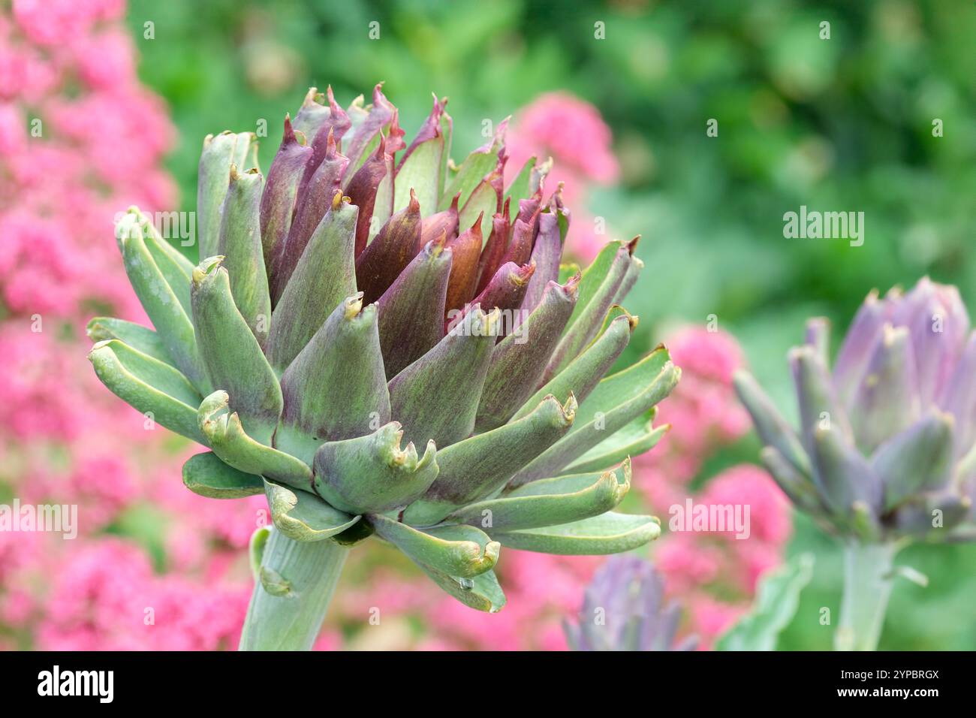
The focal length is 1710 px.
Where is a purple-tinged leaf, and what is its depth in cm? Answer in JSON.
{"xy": [414, 309], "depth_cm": 35.3}
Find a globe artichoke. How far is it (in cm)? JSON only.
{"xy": [387, 359], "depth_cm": 35.9}
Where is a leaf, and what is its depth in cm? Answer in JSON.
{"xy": [233, 353], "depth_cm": 35.0}
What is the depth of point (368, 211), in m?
0.36
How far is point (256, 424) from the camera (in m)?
0.36
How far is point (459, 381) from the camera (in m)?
0.35
